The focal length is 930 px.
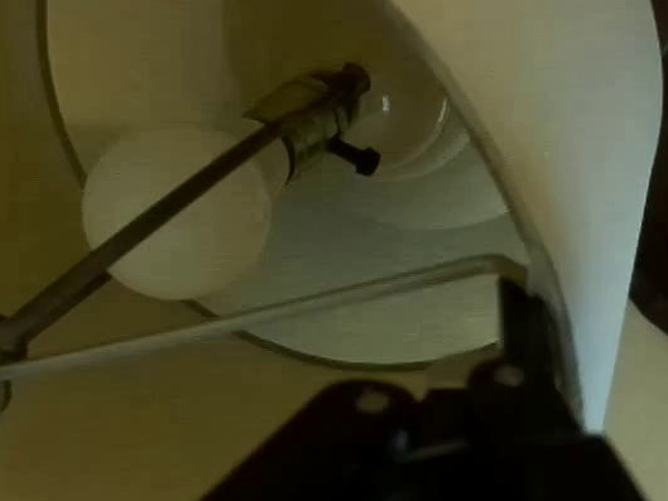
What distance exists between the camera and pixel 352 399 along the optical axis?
0.119 meters

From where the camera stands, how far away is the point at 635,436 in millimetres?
650

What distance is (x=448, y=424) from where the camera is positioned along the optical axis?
0.400ft

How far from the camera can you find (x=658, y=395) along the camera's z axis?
0.676 m

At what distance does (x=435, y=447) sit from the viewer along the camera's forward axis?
0.389ft

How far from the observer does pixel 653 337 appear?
2.327 feet

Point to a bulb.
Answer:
(205, 242)
